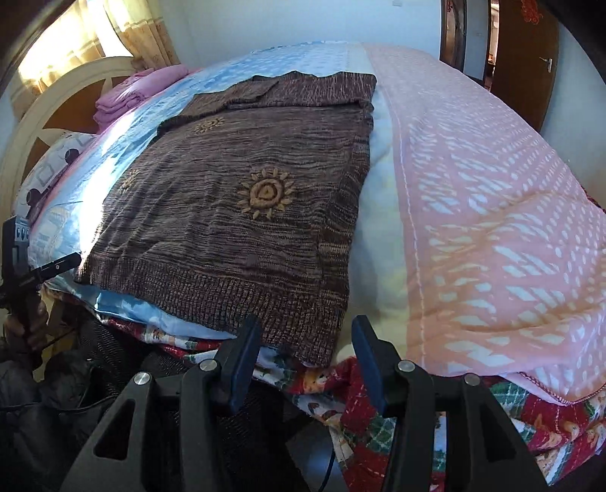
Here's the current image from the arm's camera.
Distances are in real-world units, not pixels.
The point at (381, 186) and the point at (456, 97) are 369 mm apart.
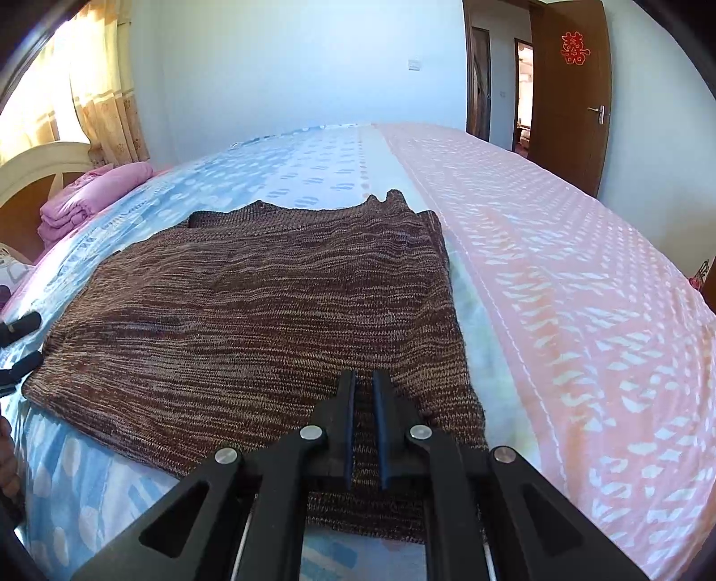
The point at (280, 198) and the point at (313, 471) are 333 mm apart.
